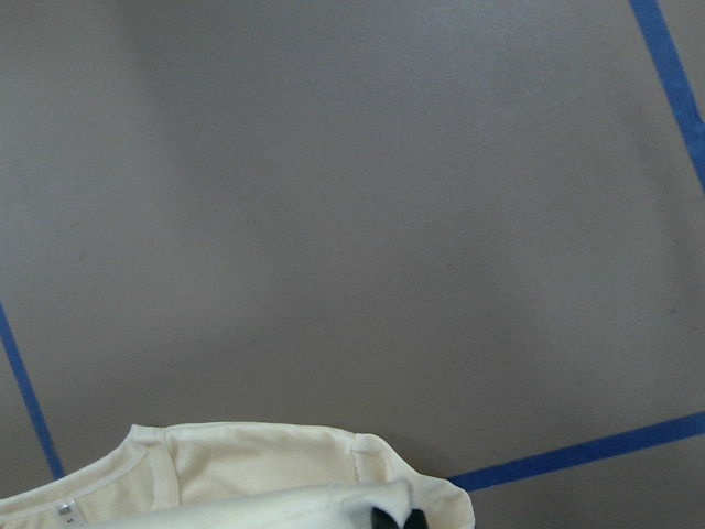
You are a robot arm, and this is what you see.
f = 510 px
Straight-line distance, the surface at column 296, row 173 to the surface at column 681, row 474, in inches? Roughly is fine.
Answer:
9 inches
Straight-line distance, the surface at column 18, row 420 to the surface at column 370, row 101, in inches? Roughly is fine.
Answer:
12 inches
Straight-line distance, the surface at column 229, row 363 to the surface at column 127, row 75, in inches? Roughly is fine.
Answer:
7 inches
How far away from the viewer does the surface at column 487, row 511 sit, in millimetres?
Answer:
258 millimetres
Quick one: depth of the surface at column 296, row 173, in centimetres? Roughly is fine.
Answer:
27 centimetres
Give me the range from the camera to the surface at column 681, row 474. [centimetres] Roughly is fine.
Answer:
23 centimetres
